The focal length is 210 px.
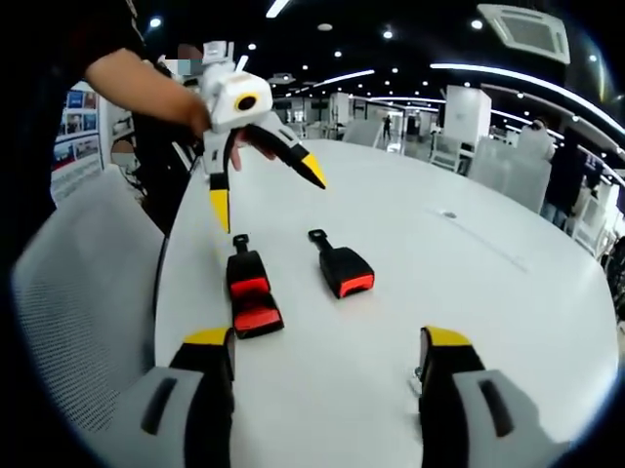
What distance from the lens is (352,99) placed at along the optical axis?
5.408 meters

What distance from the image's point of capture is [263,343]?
7.33 inches

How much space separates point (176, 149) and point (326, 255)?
1071 mm

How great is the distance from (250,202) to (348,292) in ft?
1.168

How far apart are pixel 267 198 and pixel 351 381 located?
450 mm

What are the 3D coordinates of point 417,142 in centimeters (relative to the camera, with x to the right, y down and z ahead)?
(281.6, -276.5, 498.6)

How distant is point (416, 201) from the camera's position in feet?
1.673

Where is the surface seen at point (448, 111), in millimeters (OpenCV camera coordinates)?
(3304, -3259, 3747)

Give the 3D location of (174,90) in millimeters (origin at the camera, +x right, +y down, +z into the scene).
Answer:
(-200, -205, 173)

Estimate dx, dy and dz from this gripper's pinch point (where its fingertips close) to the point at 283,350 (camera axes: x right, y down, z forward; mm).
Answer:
(-39, 49, 56)

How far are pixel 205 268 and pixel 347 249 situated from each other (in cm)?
21.3

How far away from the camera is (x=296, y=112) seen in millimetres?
5586

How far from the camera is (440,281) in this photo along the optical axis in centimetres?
25.8

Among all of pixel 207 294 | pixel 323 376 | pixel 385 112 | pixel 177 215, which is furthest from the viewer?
pixel 385 112

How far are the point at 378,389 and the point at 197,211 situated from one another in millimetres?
516

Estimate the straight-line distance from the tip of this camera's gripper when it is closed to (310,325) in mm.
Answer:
90

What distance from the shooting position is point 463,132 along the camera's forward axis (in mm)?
3574

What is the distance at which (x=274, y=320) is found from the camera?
0.620 feet

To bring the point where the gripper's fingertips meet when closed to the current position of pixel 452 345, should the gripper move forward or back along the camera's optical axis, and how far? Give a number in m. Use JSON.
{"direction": "back", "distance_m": 0.022}

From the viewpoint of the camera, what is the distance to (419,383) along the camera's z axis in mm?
143

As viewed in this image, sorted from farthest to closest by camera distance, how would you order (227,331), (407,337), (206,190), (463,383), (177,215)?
(206,190)
(177,215)
(407,337)
(227,331)
(463,383)

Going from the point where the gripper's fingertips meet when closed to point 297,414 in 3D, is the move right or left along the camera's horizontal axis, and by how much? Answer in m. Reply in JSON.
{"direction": "left", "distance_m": 0.022}

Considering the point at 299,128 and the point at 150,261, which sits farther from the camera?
the point at 299,128

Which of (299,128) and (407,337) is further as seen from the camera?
(299,128)

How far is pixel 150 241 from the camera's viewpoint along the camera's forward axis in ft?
0.962

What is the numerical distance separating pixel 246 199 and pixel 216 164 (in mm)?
304

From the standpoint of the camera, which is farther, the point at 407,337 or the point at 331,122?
the point at 331,122
